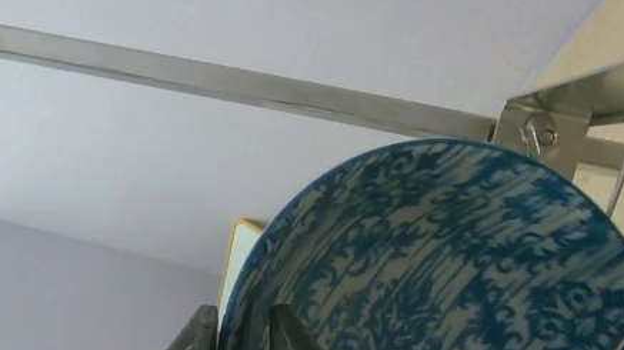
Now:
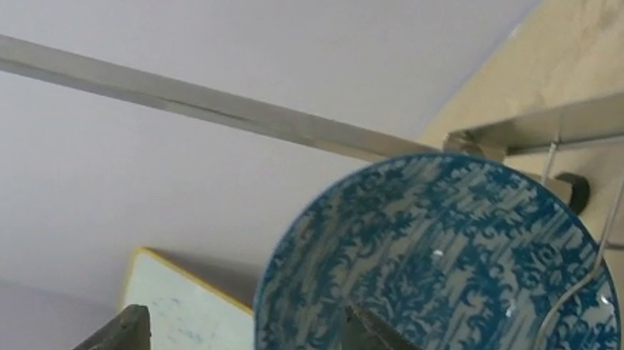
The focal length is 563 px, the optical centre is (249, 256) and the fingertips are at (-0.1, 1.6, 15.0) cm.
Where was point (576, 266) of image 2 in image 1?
[619, 313]
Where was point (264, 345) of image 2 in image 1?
out of view
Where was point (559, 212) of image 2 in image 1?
[613, 241]
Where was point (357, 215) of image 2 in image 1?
[359, 216]
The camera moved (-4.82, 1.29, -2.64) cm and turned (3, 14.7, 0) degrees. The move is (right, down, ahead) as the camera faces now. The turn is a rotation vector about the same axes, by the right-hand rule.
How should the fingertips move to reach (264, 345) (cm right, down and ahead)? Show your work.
Match in image 1: out of view, so can't triangulate
Depth ≈ 18.9 cm
Right of the camera = (x - centre x) × depth / focal length = (264 - 249) × 18.9 / 563 = 0.5 cm
Down from the camera = (y - centre y) × depth / focal length = (345 - 256) × 18.9 / 563 = 3.0 cm
Offset = (right, down, depth) - fingertips = (0.5, 3.0, 18.9) - (-0.1, 1.6, 15.0) = (0.6, 1.4, 3.9) cm
If I closed now, would that point be between the fingertips? no
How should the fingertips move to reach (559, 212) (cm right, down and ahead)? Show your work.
Match in image 1: (613, 241)
Lens distortion: small
Corrected for the turn = (613, 241) rotated by (-3, -14.7, 0) degrees = (434, 271)
Disparity in x = 434 - 559 = -125 px
Pixels from centre = 434 - 249 = 185 px
Depth = (focal length × move right - pixels from centre × move ahead) / disparity = (563 × (-4.82) - 185 × (-2.64)) / (-125) = (-2713.66 - (-488.4)) / (-125) = -2225.26 / (-125) = 17.8 cm
Right of the camera = (x - centre x) × depth / focal length = (559 - 249) × 17.8 / 563 = 9.8 cm
Down from the camera = (y - centre y) × depth / focal length = (212 - 256) × 17.8 / 563 = -1.4 cm
Offset = (right, down, depth) - fingertips = (9.8, -1.4, 17.8) - (-0.1, 1.6, 15.0) = (9.9, -3.0, 2.8) cm
If I closed now, would that point be between the fingertips? no
